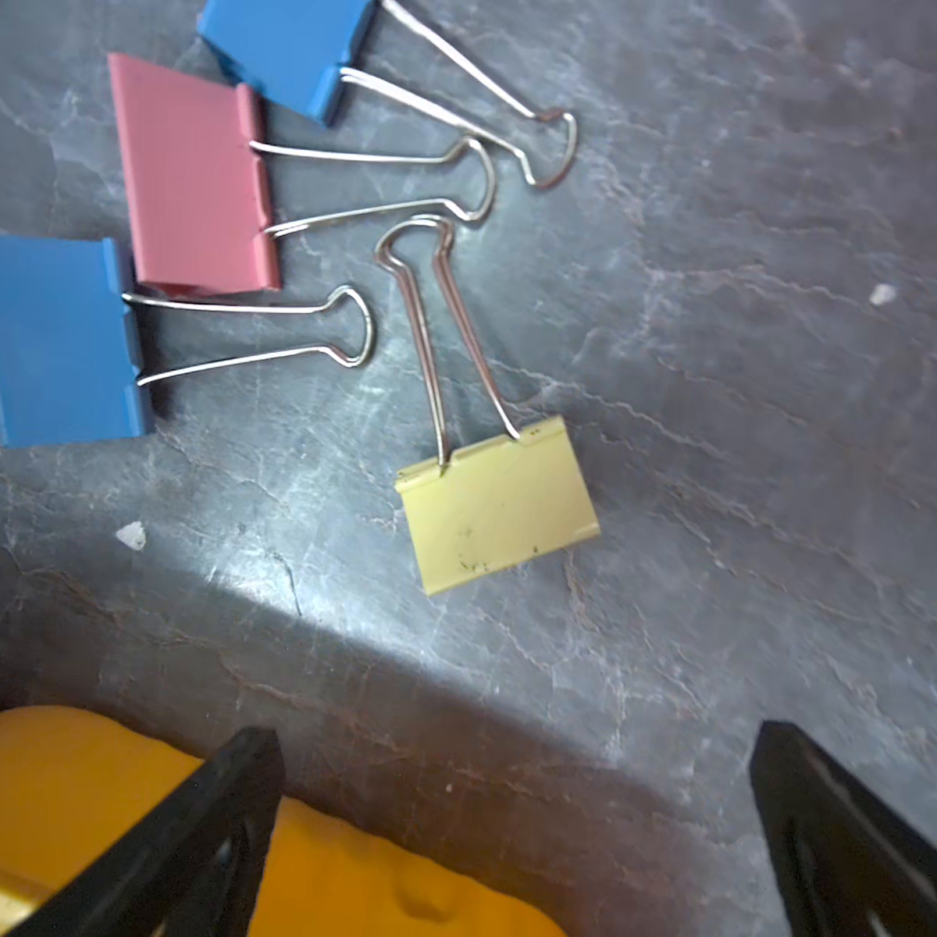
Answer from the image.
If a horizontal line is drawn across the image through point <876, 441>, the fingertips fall below it.
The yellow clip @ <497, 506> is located 0.064m from the end effector's fingertips.
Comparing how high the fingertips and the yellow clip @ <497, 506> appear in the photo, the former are lower.
